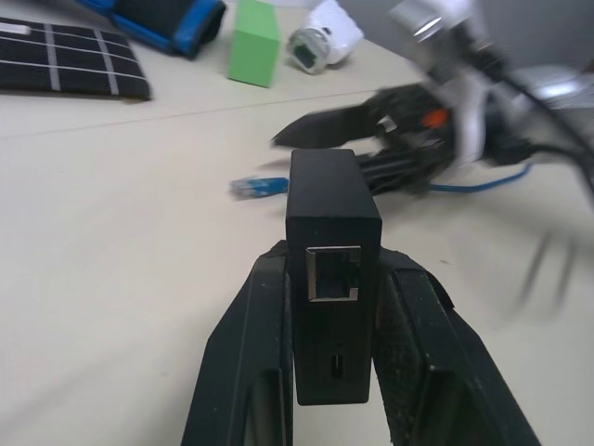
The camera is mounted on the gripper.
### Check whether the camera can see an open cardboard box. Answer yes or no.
No

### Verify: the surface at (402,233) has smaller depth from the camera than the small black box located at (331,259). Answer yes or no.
No

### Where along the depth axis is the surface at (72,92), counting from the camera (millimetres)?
271

